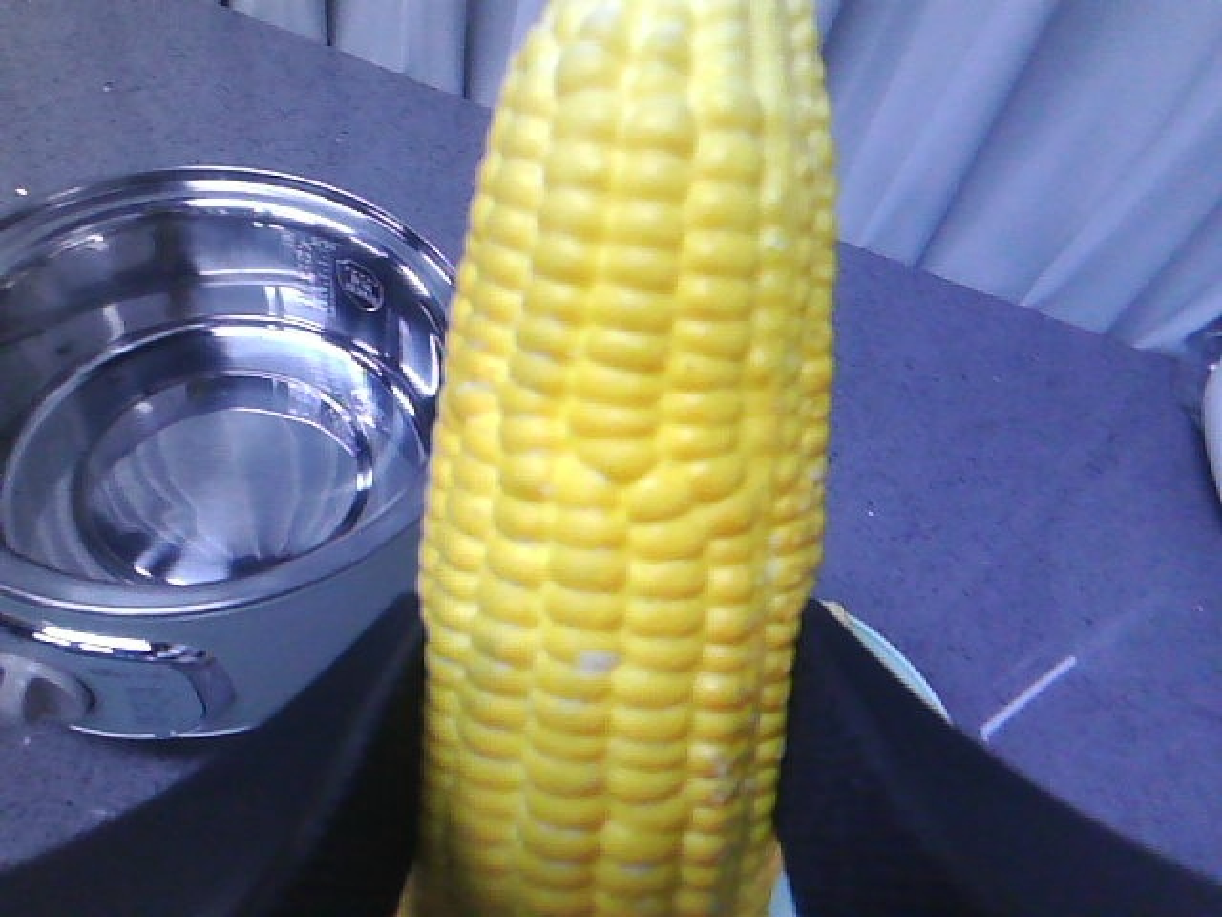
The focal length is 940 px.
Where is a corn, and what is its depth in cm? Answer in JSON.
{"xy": [621, 549], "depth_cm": 8.9}
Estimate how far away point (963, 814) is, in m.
0.071
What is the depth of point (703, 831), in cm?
6.8
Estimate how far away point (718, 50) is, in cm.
8.5
